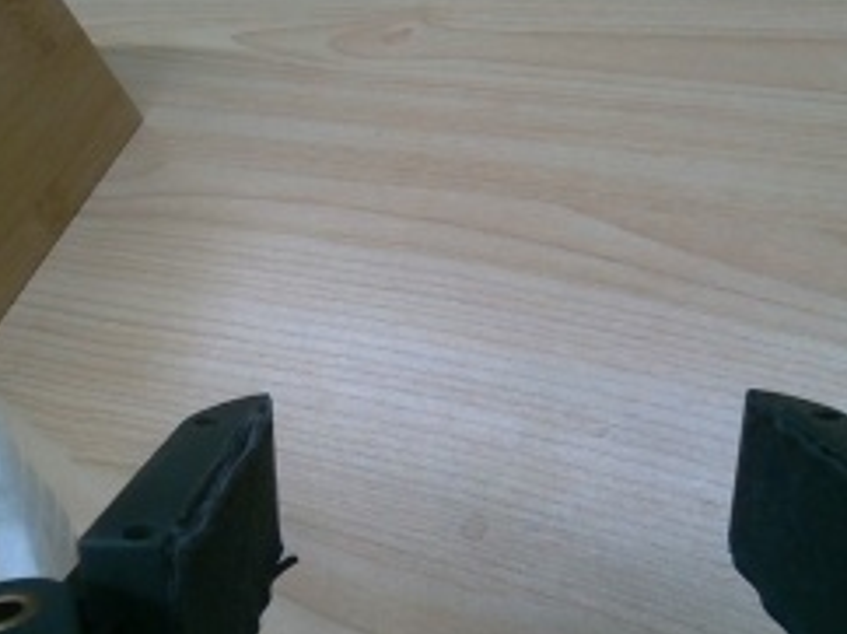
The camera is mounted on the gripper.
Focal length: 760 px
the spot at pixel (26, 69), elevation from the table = 3.8 cm
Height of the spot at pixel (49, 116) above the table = 2.5 cm
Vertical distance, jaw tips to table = 4.4 cm
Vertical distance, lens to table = 14.4 cm
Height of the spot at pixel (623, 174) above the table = 0.0 cm
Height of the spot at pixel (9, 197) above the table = 2.0 cm
